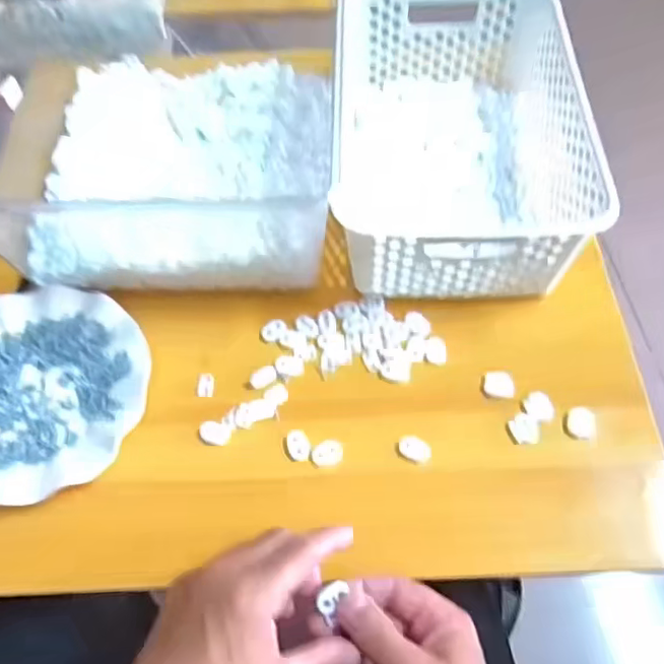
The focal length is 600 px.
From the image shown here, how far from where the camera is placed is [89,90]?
0.625 m

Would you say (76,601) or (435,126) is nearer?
(76,601)

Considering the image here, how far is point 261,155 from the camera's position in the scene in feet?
1.900

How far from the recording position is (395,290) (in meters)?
0.519

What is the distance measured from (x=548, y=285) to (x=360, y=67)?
313 millimetres

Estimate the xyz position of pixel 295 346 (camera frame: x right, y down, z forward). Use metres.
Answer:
(-0.031, 0.012, 0.513)

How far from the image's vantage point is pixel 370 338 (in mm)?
514

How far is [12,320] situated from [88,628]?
269mm

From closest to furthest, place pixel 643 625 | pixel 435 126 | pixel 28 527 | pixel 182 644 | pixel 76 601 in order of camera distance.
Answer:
1. pixel 182 644
2. pixel 28 527
3. pixel 76 601
4. pixel 435 126
5. pixel 643 625

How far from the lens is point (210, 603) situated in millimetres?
331

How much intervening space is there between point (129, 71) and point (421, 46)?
1.008 feet

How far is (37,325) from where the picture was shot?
20.41 inches

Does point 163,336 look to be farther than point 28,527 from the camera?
Yes

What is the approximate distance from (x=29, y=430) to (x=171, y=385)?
114mm

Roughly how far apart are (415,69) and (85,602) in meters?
0.606

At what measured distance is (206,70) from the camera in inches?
25.02

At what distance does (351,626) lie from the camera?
370 mm

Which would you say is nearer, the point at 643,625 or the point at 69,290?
the point at 69,290

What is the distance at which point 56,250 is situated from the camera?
0.523 m

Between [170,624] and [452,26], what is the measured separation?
1.930 ft

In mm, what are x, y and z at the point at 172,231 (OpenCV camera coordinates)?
(-138, -87, 521)

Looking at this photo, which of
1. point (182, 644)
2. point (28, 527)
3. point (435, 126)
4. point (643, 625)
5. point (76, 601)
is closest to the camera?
point (182, 644)

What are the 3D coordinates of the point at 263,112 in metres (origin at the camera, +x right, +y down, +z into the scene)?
(-0.068, -0.220, 0.603)
